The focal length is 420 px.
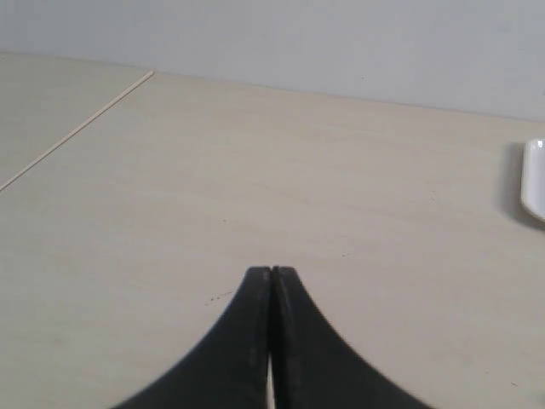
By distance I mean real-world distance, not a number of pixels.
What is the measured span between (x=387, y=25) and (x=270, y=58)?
0.587 ft

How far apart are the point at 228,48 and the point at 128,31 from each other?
172mm

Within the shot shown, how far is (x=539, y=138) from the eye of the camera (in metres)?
0.58

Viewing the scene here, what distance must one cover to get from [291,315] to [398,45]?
1.953 ft

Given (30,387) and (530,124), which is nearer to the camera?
(30,387)

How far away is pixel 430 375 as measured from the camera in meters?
0.29

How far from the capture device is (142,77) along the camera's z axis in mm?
702

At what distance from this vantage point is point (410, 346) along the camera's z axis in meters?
0.31

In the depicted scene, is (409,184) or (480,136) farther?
(480,136)

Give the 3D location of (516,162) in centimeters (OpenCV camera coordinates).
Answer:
(30.4, -2.9, 52.4)

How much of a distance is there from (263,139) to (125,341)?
315 mm

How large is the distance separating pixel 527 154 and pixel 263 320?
1.847 feet

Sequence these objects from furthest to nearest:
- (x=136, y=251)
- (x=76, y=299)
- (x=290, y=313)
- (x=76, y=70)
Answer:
1. (x=76, y=70)
2. (x=136, y=251)
3. (x=76, y=299)
4. (x=290, y=313)

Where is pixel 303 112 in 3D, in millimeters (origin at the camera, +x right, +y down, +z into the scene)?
(49, -107, 619)

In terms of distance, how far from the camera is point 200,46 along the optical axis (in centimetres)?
67.7

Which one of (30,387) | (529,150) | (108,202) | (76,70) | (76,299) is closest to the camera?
(30,387)

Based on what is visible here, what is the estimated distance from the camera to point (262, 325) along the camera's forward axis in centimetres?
8.5

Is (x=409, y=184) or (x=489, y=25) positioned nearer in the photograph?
(x=409, y=184)

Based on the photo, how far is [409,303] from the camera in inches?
13.34

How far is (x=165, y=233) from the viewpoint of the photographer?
0.40 metres

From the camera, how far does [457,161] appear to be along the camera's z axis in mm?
520

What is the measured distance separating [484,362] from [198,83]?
557 mm

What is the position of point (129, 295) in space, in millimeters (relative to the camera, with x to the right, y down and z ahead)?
(-113, 87, 336)
